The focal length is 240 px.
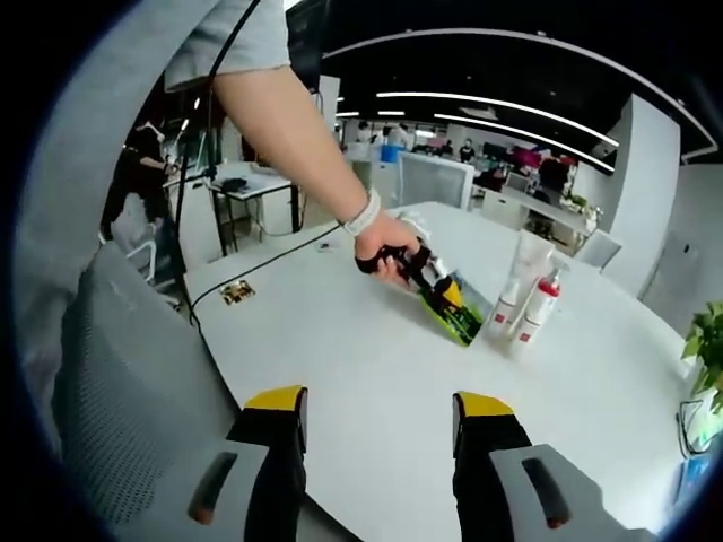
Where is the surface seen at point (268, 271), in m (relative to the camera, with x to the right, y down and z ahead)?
(-0.233, -0.025, 0.475)

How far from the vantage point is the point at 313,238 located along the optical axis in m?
0.630

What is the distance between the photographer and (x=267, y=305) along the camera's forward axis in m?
0.387

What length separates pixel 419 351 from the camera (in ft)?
1.109

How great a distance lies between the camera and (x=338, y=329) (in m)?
0.361

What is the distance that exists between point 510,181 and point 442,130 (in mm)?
2364

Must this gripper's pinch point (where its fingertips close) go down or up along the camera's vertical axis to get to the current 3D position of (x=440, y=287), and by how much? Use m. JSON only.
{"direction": "up", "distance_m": 0.048}

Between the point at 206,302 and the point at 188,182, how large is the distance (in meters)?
1.535

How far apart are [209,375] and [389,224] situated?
34.0 cm

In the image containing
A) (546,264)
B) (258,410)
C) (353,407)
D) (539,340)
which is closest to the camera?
(258,410)

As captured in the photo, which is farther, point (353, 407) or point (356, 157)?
point (356, 157)

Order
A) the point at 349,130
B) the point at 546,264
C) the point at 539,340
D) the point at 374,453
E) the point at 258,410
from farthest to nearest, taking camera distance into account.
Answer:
the point at 349,130 → the point at 539,340 → the point at 546,264 → the point at 374,453 → the point at 258,410

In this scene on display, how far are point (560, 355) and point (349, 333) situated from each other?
394 millimetres

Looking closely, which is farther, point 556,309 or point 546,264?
point 556,309

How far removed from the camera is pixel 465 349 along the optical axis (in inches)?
13.68

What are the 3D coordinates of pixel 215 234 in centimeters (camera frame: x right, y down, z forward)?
(-127.3, -38.4, 153.9)

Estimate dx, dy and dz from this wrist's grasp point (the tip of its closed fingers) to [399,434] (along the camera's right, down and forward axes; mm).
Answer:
(14, 114, 101)

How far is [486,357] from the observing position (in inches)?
13.13

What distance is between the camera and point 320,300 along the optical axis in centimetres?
41.3

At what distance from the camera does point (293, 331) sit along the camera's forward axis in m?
0.345

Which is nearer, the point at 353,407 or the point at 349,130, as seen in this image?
the point at 353,407

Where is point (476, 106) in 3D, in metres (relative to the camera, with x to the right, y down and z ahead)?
(2.187, -3.895, 3.868)

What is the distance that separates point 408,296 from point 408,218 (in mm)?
146

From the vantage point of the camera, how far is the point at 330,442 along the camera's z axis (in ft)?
0.698

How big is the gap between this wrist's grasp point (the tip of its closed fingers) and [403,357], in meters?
0.207

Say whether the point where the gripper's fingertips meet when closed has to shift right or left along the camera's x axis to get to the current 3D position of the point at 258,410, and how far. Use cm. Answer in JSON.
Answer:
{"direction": "left", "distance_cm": 5.9}

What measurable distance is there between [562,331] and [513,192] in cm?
289.3
